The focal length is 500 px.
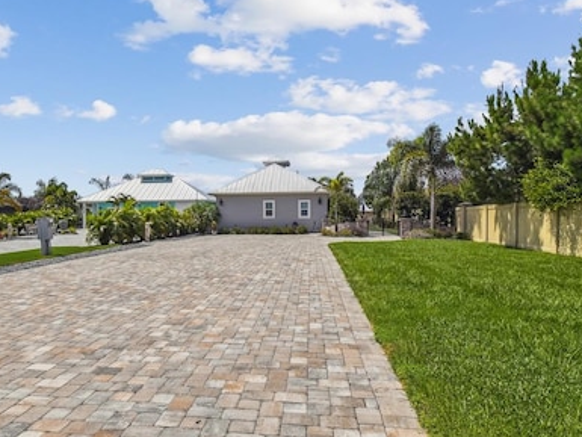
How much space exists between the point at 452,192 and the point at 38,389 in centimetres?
3412

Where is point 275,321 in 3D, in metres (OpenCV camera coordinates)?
(-0.23, 1.45, 7.14)

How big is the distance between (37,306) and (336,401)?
19.4 ft

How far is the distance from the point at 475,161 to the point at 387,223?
830 inches

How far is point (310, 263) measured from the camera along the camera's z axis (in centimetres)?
1465

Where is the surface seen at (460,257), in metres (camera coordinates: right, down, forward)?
(4.91, 1.16, 15.59)

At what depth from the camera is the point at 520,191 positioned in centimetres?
2088

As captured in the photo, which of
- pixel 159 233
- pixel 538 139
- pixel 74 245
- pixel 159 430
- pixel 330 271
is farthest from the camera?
pixel 159 233

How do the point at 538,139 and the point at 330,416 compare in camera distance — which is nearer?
the point at 330,416

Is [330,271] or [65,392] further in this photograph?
[330,271]

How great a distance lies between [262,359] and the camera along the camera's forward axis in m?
5.28

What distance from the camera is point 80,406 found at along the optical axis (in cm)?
388

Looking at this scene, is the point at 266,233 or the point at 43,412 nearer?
the point at 43,412

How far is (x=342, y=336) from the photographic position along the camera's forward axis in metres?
6.35

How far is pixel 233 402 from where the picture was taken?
4061mm

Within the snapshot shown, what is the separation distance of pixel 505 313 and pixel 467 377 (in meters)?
3.16

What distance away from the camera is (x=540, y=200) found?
16.7 m

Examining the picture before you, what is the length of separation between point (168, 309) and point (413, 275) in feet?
18.8

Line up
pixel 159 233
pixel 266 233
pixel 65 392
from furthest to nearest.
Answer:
1. pixel 266 233
2. pixel 159 233
3. pixel 65 392

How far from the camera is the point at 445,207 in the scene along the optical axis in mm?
37841

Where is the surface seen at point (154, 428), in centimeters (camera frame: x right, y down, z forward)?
(-98, 151, 353)

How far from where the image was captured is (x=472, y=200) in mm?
24805

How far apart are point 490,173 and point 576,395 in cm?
1923
